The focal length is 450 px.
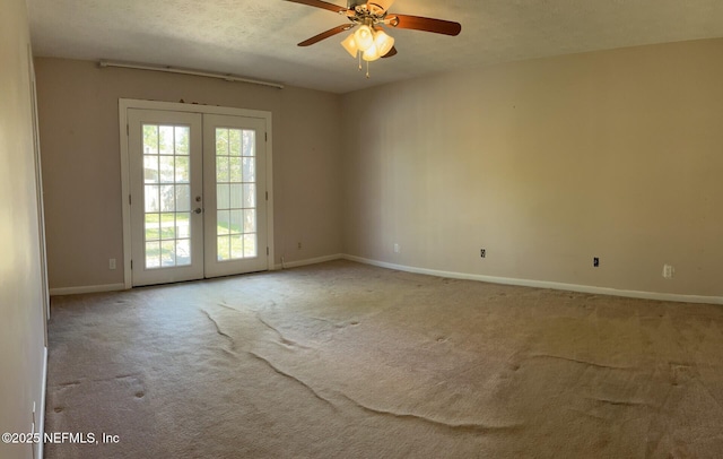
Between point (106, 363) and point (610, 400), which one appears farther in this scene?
point (106, 363)

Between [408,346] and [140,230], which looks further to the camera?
[140,230]

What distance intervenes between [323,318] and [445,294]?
158cm

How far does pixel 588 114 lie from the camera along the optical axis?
16.2 ft

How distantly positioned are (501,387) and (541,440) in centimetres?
57

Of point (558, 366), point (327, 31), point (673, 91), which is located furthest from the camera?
point (673, 91)

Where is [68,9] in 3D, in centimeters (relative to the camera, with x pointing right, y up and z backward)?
(-239, 179, -363)

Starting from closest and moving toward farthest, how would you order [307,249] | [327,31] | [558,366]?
[558,366] → [327,31] → [307,249]

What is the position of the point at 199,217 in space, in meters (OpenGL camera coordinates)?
(-2.08, 0.15, -5.74)

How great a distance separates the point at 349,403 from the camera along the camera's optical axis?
2.62m

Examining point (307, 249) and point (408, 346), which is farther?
point (307, 249)

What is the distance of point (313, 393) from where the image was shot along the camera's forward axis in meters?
2.72

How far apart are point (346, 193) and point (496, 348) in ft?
14.1

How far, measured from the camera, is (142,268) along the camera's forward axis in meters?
5.43

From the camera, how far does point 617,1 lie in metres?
3.49

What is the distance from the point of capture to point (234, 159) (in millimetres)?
6039

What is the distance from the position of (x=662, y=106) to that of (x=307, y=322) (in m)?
4.21

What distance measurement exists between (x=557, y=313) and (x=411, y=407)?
238cm

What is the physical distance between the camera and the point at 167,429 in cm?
235

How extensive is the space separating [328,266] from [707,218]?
15.2 feet

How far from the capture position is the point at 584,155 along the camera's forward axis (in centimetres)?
499

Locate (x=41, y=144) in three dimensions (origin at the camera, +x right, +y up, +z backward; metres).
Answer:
(-3.47, 0.92, -4.83)

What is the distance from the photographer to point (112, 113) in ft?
17.0
